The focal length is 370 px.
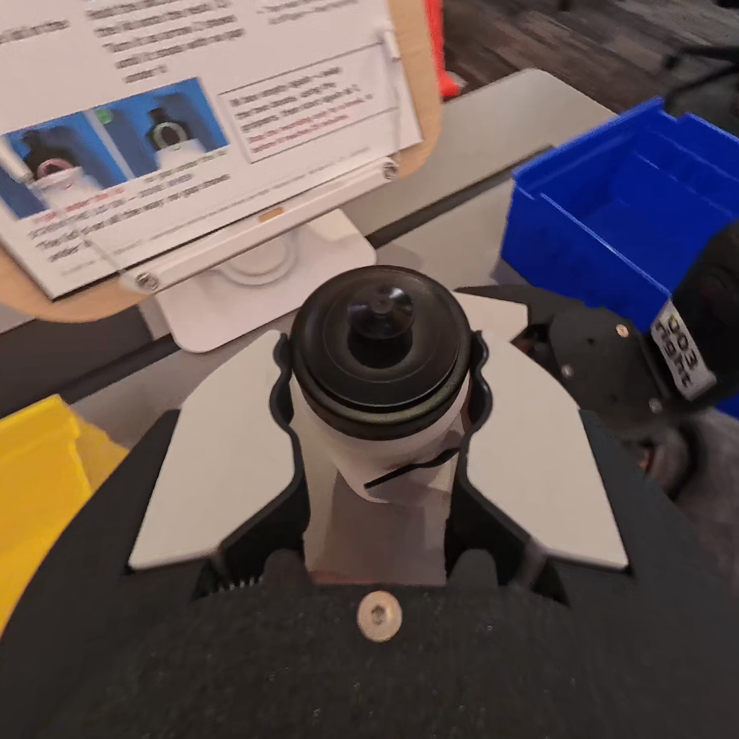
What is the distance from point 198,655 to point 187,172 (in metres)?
0.264

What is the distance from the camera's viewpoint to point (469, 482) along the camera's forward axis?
71mm

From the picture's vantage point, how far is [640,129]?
1.245 ft

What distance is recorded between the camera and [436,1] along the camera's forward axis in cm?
140.4

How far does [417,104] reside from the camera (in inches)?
11.27

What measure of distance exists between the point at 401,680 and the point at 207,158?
0.279 m

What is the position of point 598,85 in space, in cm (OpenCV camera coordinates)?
(110.4, -136.6, 168.8)

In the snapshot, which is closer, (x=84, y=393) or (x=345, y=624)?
(x=345, y=624)

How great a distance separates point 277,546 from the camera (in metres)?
0.072

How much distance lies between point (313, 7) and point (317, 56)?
0.025 metres

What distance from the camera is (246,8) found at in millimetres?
217

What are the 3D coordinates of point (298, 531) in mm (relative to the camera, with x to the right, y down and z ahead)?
(-14, 33, 77)

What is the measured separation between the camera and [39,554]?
0.293 meters

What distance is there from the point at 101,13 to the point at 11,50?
0.047 m

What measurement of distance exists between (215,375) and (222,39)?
0.233m

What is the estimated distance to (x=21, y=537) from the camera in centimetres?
29.5

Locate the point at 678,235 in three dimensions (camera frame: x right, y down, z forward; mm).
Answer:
(354, -153, 401)

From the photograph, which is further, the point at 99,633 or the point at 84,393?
the point at 84,393

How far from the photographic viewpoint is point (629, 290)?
28.1 centimetres

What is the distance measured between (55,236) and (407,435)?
237 millimetres
